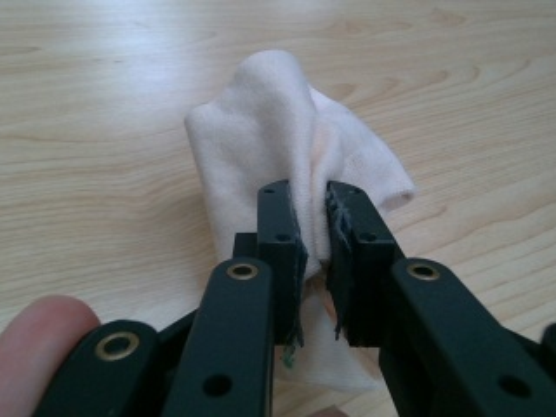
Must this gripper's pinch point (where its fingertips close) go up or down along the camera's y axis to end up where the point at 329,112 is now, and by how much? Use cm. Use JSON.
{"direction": "up", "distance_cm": 4.0}

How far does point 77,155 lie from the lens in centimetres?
16.1

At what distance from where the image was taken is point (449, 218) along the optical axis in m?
0.191

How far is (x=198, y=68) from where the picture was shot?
21.1cm

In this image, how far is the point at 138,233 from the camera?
14.7cm

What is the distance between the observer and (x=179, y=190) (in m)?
0.163

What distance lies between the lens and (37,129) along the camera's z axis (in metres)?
0.163

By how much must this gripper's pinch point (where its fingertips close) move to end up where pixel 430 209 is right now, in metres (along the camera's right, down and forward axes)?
(0.069, -0.002, 0.080)

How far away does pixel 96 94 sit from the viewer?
7.18 inches

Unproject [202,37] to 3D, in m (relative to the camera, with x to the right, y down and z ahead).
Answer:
(-0.046, -0.104, 0.228)

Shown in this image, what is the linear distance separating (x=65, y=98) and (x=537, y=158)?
27.2 cm

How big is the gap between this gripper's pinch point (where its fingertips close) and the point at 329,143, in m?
0.026

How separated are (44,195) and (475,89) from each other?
27.2cm

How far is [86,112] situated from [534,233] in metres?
0.234

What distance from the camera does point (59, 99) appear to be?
0.175m

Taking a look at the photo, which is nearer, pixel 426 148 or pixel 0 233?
pixel 0 233

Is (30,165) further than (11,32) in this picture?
No

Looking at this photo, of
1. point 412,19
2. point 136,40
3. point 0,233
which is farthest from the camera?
point 412,19

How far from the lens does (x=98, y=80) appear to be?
18.8cm

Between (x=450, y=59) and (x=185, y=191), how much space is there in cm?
23.2

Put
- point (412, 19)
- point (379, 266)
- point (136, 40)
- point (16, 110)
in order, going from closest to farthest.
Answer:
point (379, 266) < point (16, 110) < point (136, 40) < point (412, 19)

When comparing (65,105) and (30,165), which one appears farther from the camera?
(65,105)

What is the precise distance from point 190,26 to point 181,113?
0.078 metres

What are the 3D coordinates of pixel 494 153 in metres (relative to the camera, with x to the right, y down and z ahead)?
(0.131, -0.033, 0.230)

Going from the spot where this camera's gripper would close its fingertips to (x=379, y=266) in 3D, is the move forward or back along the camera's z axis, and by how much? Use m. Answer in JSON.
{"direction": "back", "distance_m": 0.033}

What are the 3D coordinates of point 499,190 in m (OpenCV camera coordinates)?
(0.124, -0.010, 0.212)

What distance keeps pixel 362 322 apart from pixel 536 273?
14.7cm
